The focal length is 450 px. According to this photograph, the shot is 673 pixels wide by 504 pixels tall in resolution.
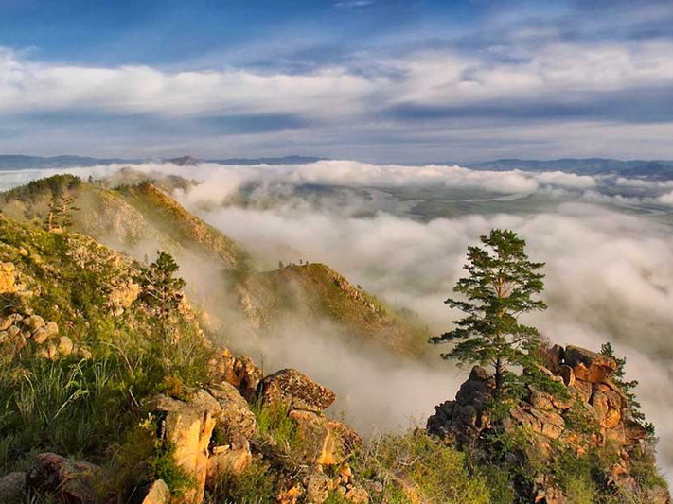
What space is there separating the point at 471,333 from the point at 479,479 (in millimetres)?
12703

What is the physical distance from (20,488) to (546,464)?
101 feet

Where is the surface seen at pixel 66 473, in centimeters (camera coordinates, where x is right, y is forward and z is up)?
(-293, 478, -241)

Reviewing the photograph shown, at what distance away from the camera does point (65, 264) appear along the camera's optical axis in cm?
5132

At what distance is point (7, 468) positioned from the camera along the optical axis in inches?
217

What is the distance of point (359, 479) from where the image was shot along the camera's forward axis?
25.5 ft

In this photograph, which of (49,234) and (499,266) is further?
(49,234)

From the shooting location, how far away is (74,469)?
4895 mm

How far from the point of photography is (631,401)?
4194 centimetres

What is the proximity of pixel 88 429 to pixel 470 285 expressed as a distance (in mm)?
31180

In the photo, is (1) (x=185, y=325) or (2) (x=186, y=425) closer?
(2) (x=186, y=425)

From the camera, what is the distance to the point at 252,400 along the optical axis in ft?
30.0

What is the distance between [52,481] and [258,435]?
2.85 meters

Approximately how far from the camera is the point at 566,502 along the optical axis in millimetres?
26802

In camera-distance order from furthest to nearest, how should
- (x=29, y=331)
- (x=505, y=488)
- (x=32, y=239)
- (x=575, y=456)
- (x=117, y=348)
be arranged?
(x=32, y=239) → (x=575, y=456) → (x=505, y=488) → (x=29, y=331) → (x=117, y=348)

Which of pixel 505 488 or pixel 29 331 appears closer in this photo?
pixel 29 331

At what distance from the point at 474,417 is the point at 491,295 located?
8.80 m

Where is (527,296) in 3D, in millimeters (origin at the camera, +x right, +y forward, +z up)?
(13879, 33199, -3244)

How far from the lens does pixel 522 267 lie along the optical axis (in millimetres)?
33505

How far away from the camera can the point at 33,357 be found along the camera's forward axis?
8.36 m

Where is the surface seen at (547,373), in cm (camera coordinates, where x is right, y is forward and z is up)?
(1653, 3586, -959)

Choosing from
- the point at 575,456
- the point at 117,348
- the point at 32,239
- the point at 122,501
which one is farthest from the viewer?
the point at 32,239

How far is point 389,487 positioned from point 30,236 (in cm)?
5976
